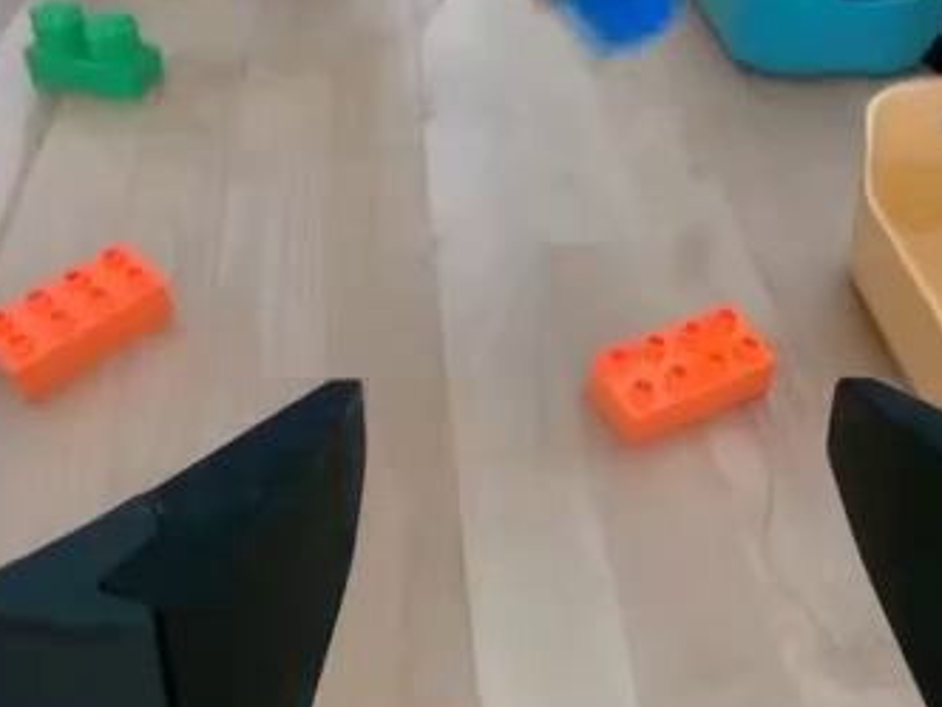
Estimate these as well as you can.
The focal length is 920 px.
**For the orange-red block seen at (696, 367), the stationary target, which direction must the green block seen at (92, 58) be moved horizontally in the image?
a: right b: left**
a

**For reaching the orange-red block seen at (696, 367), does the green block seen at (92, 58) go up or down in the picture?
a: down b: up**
a

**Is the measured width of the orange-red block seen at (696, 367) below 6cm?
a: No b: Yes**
b

